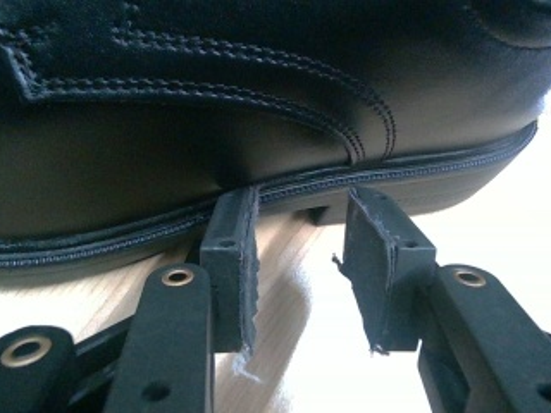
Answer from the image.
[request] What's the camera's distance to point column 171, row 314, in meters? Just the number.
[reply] 0.060
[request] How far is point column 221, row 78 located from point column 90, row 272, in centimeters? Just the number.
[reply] 6.0
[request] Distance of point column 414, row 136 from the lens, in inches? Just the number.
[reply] 4.0
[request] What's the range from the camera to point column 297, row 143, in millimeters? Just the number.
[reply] 88
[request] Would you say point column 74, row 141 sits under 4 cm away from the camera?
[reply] No
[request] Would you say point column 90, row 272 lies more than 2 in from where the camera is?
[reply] Yes
